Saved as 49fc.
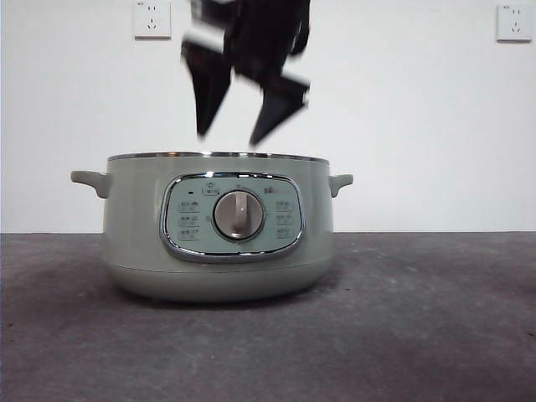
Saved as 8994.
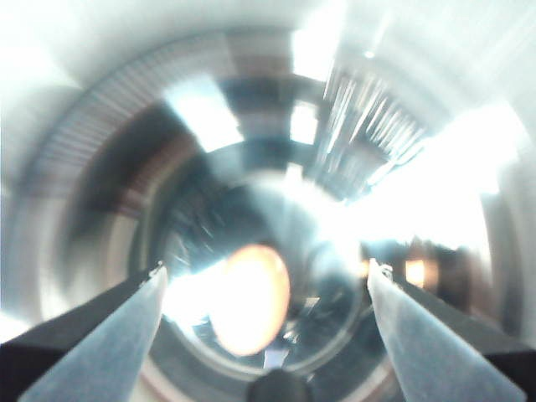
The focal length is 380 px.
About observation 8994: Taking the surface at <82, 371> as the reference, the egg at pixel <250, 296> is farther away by 6.9 in.
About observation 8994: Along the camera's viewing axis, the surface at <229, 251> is 10.7 in out.
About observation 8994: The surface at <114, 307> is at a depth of 3.7 in.
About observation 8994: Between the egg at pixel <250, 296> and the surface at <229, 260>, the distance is 1.2 in.
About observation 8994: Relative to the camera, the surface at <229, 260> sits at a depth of 10.6 in.
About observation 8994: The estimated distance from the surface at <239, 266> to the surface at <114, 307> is 6.7 in.
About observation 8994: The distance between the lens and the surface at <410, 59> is 11.1 in.
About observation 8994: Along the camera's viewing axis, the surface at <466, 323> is 3.6 in out.
